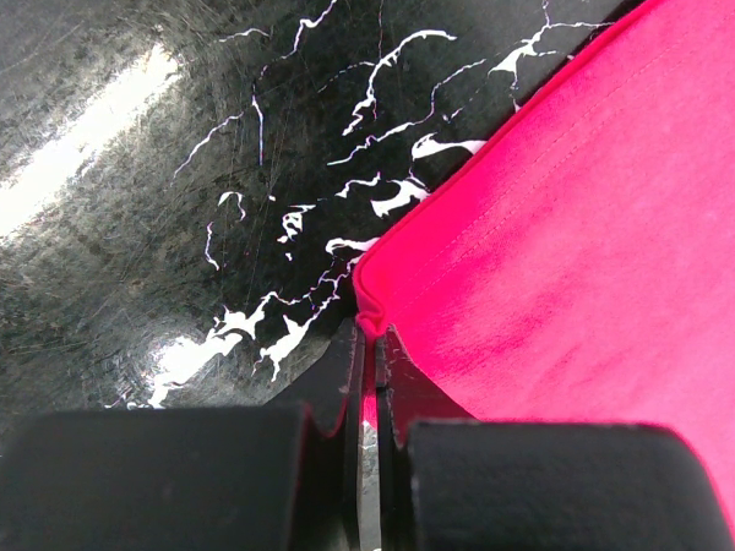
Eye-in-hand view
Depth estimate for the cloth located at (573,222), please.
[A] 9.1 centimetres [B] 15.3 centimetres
B
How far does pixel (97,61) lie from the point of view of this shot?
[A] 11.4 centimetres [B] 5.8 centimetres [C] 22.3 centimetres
A
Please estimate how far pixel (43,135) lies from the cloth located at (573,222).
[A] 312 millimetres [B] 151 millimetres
B
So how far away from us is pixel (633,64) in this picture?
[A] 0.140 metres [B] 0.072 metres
A
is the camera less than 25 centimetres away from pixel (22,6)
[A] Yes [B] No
A
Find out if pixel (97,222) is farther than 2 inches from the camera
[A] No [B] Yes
B
